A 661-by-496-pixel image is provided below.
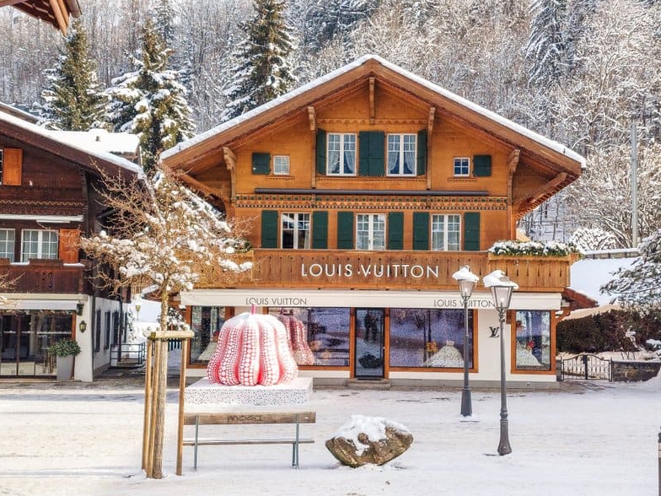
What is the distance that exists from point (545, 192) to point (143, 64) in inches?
1131

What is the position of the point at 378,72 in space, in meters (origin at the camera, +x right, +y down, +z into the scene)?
(1.57, -5.70, 27.93)

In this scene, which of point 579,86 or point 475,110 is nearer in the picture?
point 475,110

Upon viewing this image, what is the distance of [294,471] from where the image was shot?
1226 cm

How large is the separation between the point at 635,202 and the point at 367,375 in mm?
20882

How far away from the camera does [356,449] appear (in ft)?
39.8

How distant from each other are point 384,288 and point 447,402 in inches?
217

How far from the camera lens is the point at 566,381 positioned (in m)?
29.6

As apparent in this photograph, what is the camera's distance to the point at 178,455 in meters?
12.0

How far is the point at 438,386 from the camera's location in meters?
27.3

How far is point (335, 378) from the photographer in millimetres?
27707

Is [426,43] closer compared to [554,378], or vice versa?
[554,378]

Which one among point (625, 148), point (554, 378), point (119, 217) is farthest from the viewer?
point (625, 148)

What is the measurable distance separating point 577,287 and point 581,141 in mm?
18393

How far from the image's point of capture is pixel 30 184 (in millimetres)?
28998

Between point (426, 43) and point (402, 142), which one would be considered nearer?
point (402, 142)

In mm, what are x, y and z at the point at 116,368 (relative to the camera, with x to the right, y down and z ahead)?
(-8326, 4681, 33567)

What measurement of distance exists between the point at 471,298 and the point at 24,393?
13551 millimetres

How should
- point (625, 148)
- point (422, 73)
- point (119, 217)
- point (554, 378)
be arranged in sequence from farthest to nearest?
point (422, 73)
point (625, 148)
point (119, 217)
point (554, 378)

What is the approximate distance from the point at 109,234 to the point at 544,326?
55.8 ft

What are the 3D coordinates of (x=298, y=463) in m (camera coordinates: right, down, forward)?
(-0.48, 3.16, 12.65)

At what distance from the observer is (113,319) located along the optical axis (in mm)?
35159

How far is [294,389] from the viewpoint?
19441 millimetres
